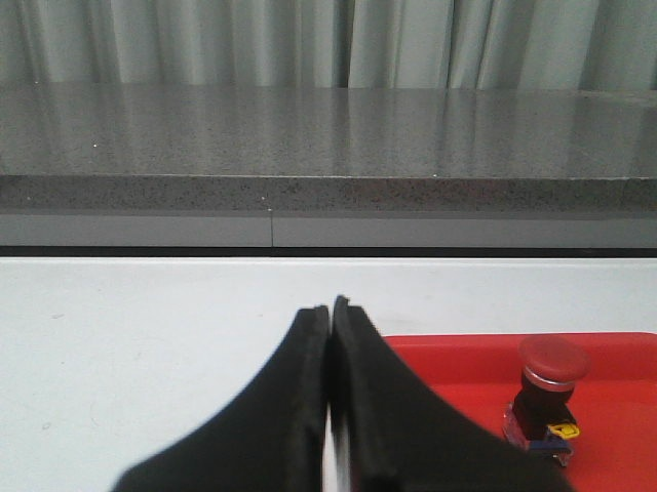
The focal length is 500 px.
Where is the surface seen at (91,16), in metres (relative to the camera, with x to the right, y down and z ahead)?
(-0.477, -0.416, 1.021)

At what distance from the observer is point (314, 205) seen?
545mm

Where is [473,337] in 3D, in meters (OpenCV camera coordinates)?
(0.110, 0.087, 0.385)

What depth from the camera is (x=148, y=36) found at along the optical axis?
101.8 cm

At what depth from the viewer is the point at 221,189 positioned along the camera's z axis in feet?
1.76

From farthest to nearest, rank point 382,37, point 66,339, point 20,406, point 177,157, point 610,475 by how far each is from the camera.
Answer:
1. point 382,37
2. point 177,157
3. point 66,339
4. point 20,406
5. point 610,475

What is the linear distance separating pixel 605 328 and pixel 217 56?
85.9 centimetres

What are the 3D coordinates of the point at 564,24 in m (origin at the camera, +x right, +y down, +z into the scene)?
(0.467, -0.397, 1.011)

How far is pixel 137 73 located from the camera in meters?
1.03

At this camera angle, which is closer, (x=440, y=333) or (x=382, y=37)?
(x=440, y=333)

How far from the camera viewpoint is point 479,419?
1.147 ft

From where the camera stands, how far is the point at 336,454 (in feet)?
0.32

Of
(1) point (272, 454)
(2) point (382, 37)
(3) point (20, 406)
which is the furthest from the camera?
(2) point (382, 37)

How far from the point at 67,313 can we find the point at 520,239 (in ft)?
1.56

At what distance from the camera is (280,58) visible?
1020 mm

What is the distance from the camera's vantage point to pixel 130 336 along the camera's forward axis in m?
0.43

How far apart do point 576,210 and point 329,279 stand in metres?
0.28

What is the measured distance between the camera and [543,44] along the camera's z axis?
1031 millimetres

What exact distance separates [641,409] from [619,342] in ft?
0.16

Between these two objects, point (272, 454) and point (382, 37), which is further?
point (382, 37)

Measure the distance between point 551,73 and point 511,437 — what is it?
918 mm

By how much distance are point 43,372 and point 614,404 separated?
425mm

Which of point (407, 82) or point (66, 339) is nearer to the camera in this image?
point (66, 339)
